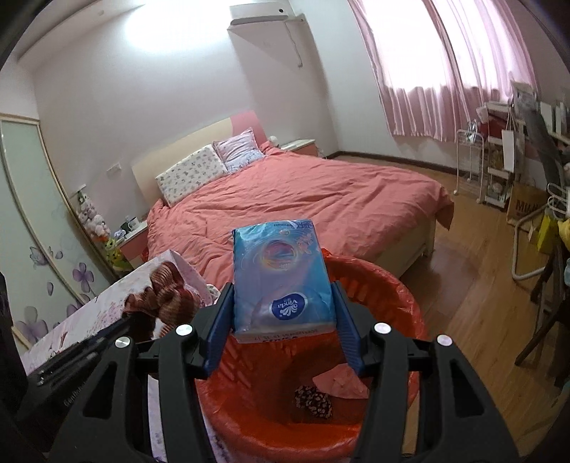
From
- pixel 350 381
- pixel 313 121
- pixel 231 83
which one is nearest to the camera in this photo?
pixel 350 381

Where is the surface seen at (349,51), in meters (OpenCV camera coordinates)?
(0.742, -2.094, 1.822)

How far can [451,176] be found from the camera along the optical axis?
166.0cm

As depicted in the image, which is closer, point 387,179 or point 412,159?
point 387,179

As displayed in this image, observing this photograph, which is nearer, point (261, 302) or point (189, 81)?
point (261, 302)

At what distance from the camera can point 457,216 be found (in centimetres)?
121.0

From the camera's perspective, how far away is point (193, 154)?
1934 mm

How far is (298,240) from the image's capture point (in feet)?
0.41

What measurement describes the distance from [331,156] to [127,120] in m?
2.66

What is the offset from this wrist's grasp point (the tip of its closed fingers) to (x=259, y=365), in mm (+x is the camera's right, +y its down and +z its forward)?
(-44, 184, 184)

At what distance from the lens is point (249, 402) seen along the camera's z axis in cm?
22.9

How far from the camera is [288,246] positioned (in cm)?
12.2

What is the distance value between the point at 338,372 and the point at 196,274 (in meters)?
0.41

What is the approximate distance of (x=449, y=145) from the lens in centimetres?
156.8

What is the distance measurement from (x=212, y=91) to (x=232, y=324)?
8.310 ft

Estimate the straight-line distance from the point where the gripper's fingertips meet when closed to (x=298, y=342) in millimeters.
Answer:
312

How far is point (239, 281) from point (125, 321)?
88 millimetres

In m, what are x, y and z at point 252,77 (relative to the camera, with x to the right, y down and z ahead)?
(-0.382, -1.798, 2.075)

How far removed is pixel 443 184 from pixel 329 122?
1810 millimetres

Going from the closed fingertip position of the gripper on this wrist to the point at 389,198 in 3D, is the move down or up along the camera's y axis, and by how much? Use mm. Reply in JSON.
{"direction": "up", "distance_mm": 174}

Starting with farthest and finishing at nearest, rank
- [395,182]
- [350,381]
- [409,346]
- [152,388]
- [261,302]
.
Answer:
[395,182]
[350,381]
[152,388]
[261,302]
[409,346]

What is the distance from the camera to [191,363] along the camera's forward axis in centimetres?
6.1

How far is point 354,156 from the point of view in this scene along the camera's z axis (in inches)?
109.90

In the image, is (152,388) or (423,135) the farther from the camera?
(423,135)

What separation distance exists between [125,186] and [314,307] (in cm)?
244.6

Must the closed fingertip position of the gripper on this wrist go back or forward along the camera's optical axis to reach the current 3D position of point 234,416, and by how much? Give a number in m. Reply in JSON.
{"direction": "forward", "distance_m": 0.034}

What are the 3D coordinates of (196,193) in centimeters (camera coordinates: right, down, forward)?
(-79.1, -33.9, 183.7)
